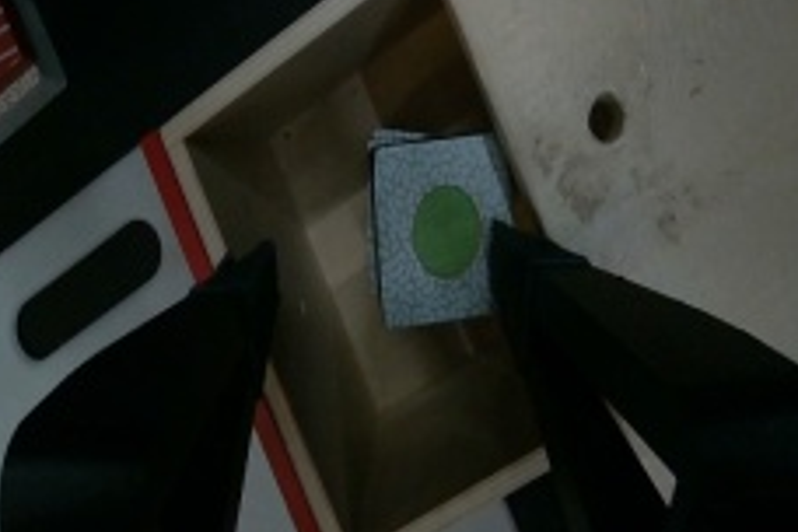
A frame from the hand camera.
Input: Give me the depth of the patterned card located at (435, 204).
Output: From the lens, the patterned card located at (435, 204) is about 15 cm away.
